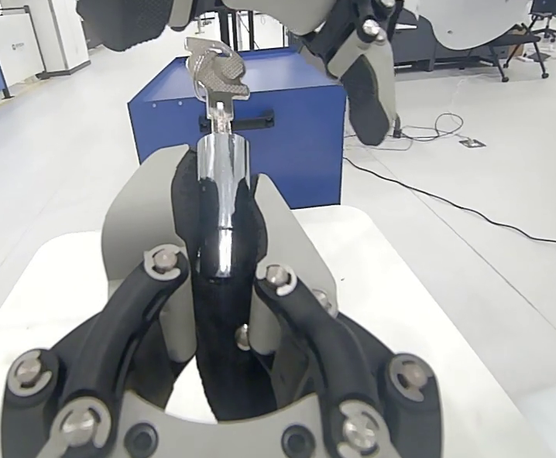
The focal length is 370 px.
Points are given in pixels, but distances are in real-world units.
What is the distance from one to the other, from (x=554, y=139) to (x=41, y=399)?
3.14 m

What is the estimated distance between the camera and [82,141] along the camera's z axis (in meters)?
2.76

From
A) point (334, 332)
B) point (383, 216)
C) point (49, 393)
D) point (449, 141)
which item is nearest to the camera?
point (49, 393)

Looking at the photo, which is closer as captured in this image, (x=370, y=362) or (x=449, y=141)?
(x=370, y=362)

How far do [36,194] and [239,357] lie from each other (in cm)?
242.9

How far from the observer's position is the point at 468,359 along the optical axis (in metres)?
0.44

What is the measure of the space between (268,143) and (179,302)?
24.89 inches

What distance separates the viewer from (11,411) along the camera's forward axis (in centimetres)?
6.0

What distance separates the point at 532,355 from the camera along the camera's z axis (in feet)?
3.93

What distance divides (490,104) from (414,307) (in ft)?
10.72

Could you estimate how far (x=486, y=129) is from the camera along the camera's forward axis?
270.7cm

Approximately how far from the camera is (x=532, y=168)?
2210 millimetres

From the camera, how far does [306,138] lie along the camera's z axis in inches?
27.63

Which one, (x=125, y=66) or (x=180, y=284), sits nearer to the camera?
(x=180, y=284)

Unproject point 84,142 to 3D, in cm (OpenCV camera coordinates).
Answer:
(-155.5, -68.5, 275.6)

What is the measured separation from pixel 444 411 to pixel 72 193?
2.20 m

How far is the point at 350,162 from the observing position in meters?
2.33

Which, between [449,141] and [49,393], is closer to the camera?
[49,393]

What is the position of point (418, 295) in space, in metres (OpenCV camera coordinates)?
(0.181, 0.085, 0.523)

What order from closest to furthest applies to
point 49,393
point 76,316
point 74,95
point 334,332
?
1. point 49,393
2. point 334,332
3. point 76,316
4. point 74,95

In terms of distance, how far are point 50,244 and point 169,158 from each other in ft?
2.06

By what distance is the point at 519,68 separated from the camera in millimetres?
4113

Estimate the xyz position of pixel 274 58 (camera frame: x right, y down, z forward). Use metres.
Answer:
(-0.006, -0.487, 1.022)
